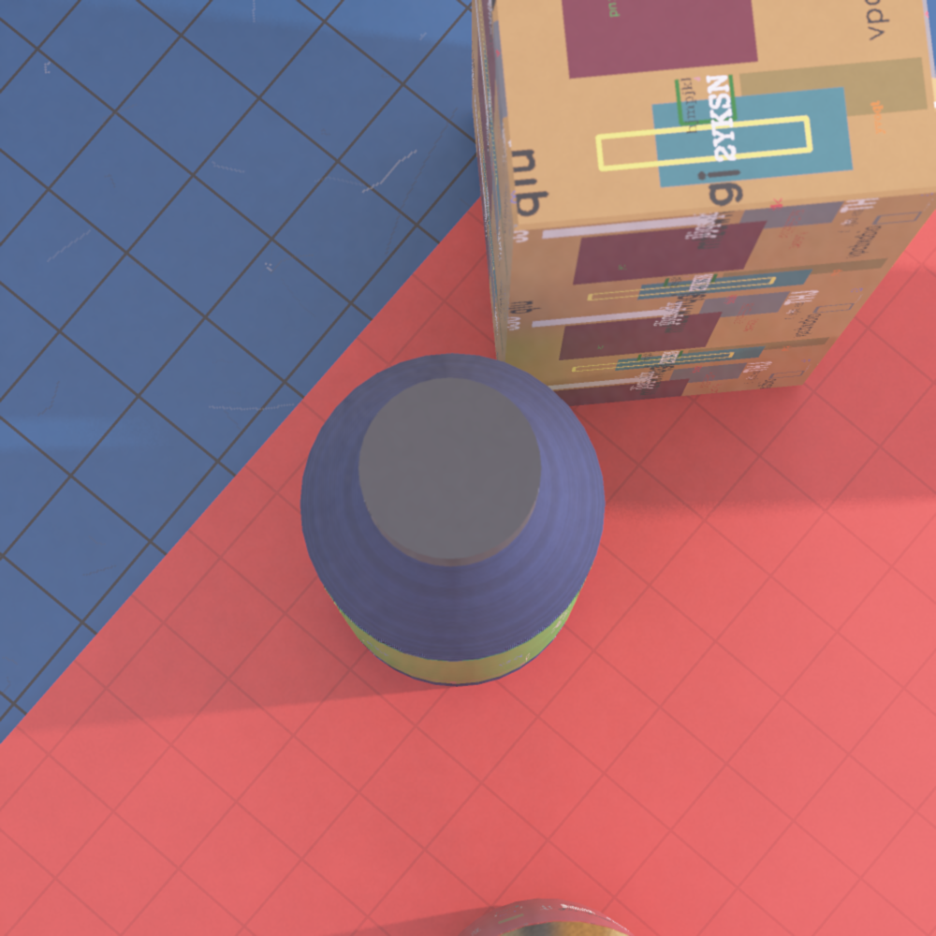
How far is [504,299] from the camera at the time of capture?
48.9cm

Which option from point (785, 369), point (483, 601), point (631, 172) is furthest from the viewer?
point (785, 369)

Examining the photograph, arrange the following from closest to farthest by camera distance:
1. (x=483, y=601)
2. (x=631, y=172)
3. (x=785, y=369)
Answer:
(x=631, y=172) < (x=483, y=601) < (x=785, y=369)

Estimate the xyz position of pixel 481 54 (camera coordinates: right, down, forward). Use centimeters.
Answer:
(0.3, -7.8, 48.8)

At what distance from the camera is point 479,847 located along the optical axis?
574 mm

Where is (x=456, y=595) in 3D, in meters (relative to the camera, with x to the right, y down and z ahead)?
(-0.002, 0.022, 0.450)

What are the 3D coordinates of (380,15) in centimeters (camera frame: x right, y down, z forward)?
(-2.0, -10.5, 60.1)

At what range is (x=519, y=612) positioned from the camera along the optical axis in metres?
0.461

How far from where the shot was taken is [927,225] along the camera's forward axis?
1.943ft

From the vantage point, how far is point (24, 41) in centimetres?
60.0

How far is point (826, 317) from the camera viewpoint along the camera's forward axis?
0.505 metres

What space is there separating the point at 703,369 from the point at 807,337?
0.109 feet

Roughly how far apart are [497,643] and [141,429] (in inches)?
5.91

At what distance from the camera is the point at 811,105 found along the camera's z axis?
40.6cm

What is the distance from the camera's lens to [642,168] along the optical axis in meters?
0.405

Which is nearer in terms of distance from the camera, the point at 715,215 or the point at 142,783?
the point at 715,215

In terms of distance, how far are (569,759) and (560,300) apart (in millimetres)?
147

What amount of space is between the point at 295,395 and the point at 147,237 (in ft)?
0.165

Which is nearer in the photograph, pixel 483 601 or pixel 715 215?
pixel 715 215

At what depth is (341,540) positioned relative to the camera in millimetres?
458

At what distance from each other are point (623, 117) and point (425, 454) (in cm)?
6.4

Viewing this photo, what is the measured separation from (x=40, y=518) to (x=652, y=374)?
143 millimetres
